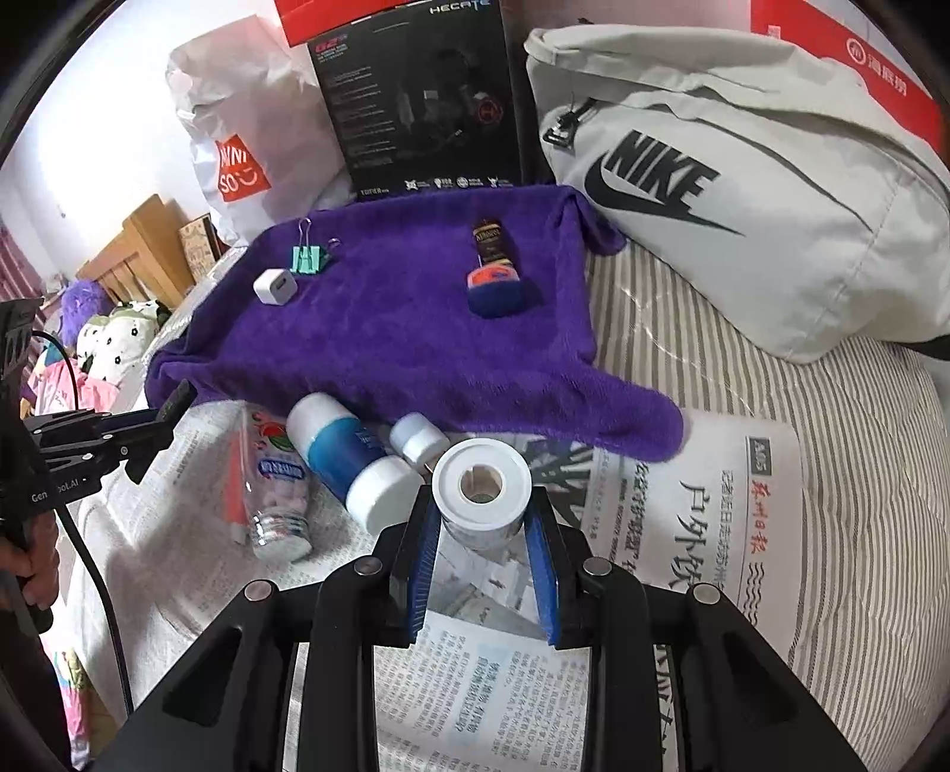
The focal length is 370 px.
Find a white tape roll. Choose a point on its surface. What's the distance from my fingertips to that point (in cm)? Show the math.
Where the fingertips would meet: pixel (486, 505), depth ≈ 12.9 cm
White tape roll: pixel (483, 478), depth ≈ 11.2 cm
Forward = object depth - fingertip depth = 11.2 - 12.9 = -1.7 cm
Right of the fingertips ≈ -0.1 cm
Down from the fingertips ≈ -1.4 cm
Distance = √(forward² + right² + down²) = √((-1.7)² + (-0.1)² + (-1.4)²) = 2.2 cm
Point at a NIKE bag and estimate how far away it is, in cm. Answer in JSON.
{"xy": [750, 159], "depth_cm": 13.1}
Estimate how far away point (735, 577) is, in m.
0.122
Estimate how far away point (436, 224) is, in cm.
30.3
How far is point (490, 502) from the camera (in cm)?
11.1
